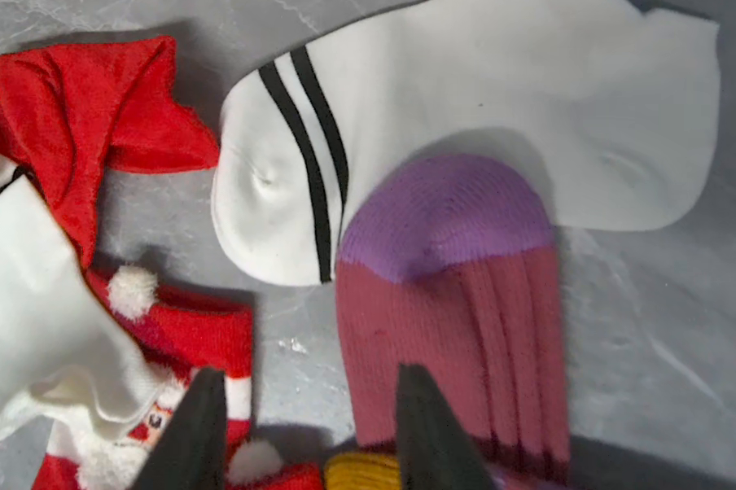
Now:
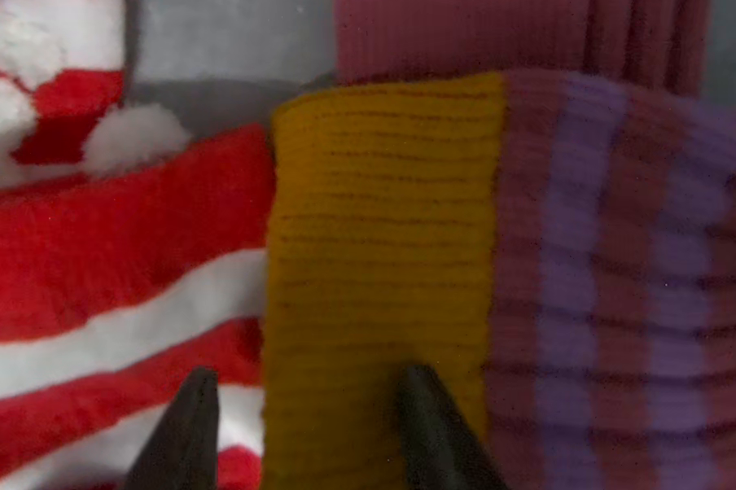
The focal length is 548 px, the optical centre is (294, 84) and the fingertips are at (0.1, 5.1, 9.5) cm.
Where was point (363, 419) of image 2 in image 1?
out of view
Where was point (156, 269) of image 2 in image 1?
out of view
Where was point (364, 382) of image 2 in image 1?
out of view
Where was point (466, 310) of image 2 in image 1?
out of view
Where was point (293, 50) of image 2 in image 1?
[336, 412]
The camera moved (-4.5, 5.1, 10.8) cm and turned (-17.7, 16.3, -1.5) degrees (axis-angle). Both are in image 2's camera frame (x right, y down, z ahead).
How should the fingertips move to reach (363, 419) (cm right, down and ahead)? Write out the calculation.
In image 1: out of view, so can't triangulate
Depth ≈ 8.7 cm
Right of the camera ≈ 1.1 cm
Down from the camera ≈ 5.0 cm
From the fingertips = (right, down, depth) − fingertips = (1.1, 5.0, 8.7) − (0.1, 5.1, 9.5) = (1.0, -0.1, -0.8) cm
Between the fingers? yes
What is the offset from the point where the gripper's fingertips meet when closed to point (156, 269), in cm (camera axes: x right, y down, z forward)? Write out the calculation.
In image 1: out of view, so can't triangulate
Depth ≈ 9.3 cm
Right of the camera ≈ -2.4 cm
Down from the camera ≈ 2.9 cm
From the fingertips = (right, down, depth) − fingertips = (-2.4, 2.9, 9.3) − (0.1, 5.1, 9.5) = (-2.5, -2.2, -0.2) cm
Between the fingers? no
